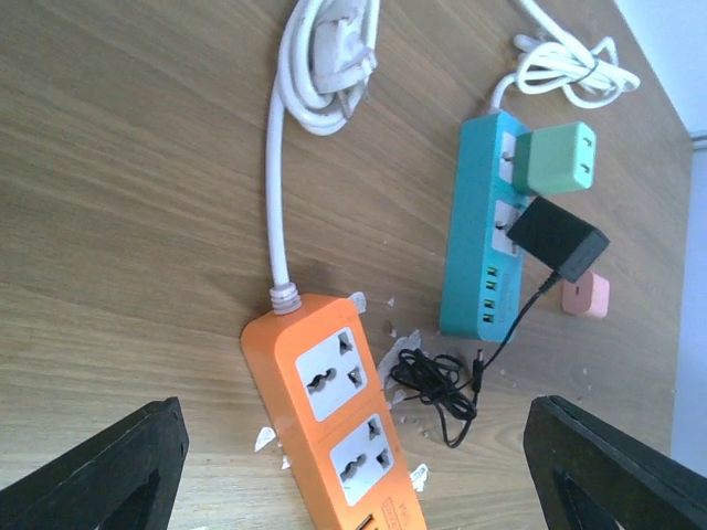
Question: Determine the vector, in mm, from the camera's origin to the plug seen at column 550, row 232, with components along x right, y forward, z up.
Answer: (125, 272, 24)

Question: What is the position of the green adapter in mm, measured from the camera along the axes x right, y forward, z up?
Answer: (131, 280, 71)

